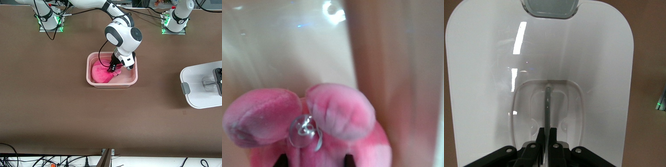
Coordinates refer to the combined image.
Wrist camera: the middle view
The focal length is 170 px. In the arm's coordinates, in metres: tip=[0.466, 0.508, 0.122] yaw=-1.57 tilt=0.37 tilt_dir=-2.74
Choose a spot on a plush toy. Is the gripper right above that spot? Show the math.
Plush toy: pixel (336, 111)
Where the gripper would land: (318, 163)
Error right in the picture ≈ 0.018 m
Error up in the picture ≈ 0.058 m
Picture right, in the arm's axes = (cos(yaw), sin(yaw)) = (cos(-1.57), sin(-1.57)) = (0.001, -1.000)
Picture up, in the arm's axes = (-sin(yaw), cos(yaw)) = (1.000, 0.001)
Move = error right × picture right + error up × picture up = 0.018 × (0.001, -1.000) + 0.058 × (1.000, 0.001) = (0.058, -0.018) m
Target = tip + move = (0.466, 0.508) + (0.058, -0.018) = (0.524, 0.490) m
Length of the move = √(0.058² + (-0.018)²) = 0.061 m
Lined up (within 0.02 m)? 0.061 ≥ 0.02, so no
